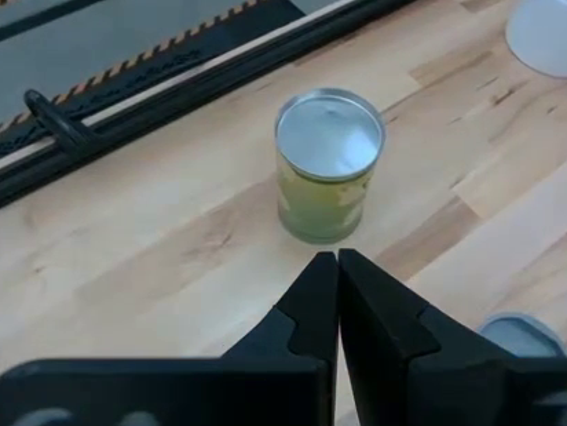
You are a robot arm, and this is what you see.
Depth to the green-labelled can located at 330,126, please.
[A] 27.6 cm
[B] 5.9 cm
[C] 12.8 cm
A

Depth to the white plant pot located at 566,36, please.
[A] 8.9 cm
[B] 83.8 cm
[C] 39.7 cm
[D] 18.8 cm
C

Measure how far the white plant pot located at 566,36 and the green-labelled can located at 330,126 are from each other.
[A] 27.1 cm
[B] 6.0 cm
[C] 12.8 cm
A

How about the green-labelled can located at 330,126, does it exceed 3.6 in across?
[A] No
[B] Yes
A

